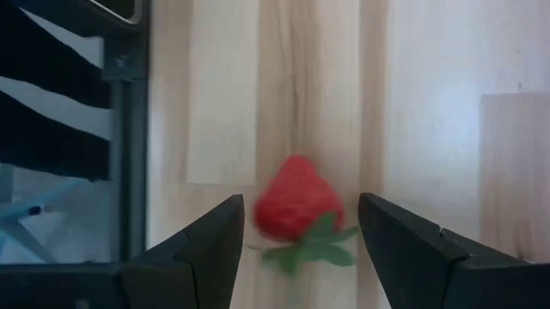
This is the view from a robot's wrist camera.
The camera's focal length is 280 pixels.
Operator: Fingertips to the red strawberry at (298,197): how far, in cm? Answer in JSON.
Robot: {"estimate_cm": 1.6}
